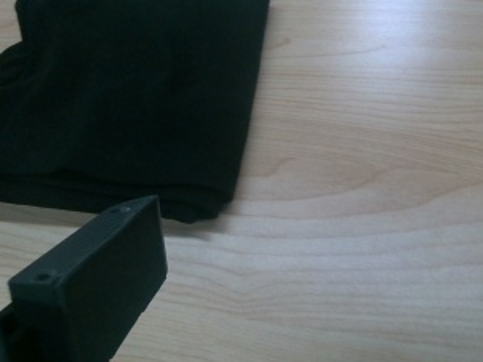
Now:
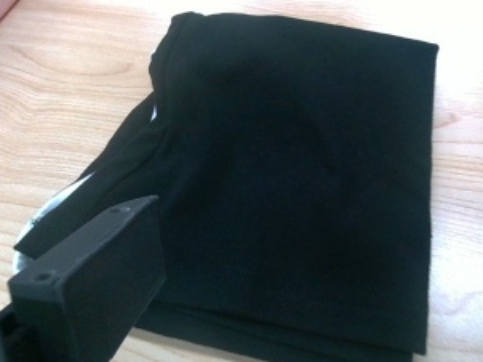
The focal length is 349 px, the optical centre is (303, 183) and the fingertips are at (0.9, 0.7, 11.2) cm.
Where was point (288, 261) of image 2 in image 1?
[122, 136]
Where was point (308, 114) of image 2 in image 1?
[152, 33]
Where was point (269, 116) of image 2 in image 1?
[117, 35]
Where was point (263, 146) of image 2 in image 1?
[110, 58]
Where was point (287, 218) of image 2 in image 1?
[125, 107]
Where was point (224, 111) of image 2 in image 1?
[77, 33]
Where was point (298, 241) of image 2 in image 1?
[132, 122]
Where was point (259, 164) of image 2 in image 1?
[107, 71]
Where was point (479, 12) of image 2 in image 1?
out of view
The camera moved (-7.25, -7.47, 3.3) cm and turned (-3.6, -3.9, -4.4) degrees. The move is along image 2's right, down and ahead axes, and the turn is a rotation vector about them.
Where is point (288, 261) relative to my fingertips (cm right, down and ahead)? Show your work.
Same point in image 1: (122, 136)
Lens distortion: small
Corrected for the turn = (122, 136) rotated by (3.6, 3.9, 4.4) degrees = (154, 103)
Shift in y = 103 − 261 = -158 px
Pixels from centre = 103 − 183 = -80 px
Depth = (focal length × move down − pixels from centre × move ahead) ÷ shift = (349 × (-7.47) − (-80) × 3.3) ÷ (-158) = (-2607.03 − (-264)) ÷ (-158) = -2343.03 ÷ (-158) = 14.8 cm
Right of the camera = (x − centre x) × depth ÷ focal length = (288 − 303) × 14.8 ÷ 349 = -0.6 cm
Down from the camera = (y − centre y) × depth ÷ focal length = (261 − 183) × 14.8 ÷ 349 = 3.3 cm
From the fingertips = (right, down, depth) − fingertips = (-0.6, 3.3, 14.8) − (0.9, 0.7, 11.2) = (-1.5, 2.6, 3.6) cm
Between the fingers? no
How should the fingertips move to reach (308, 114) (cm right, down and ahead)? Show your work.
Same point in image 1: (152, 33)
Lens distortion: small
Corrected for the turn = (152, 33) rotated by (3.6, 3.9, 4.4) degrees = (188, 0)
Shift in x = 188 − 308 = -120 px
Pixels from centre = 188 − 303 = -115 px
Depth = (focal length × move right − pixels from centre × move ahead) ÷ shift = (349 × (-7.25) − (-115) × 3.3) ÷ (-120) = (-2530.25 − (-379.5)) ÷ (-120) = -2150.75 ÷ (-120) = 17.9 cm
Right of the camera = (x − centre x) × depth ÷ focal length = (308 − 303) × 17.9 ÷ 349 = 0.3 cm
Down from the camera = (y − centre y) × depth ÷ focal length = (114 − 183) × 17.9 ÷ 349 = -3.5 cm
From the fingertips = (right, down, depth) − fingertips = (0.3, -3.5, 17.9) − (0.9, 0.7, 11.2) = (-0.6, -4.2, 6.7) cm
Between the fingers? no
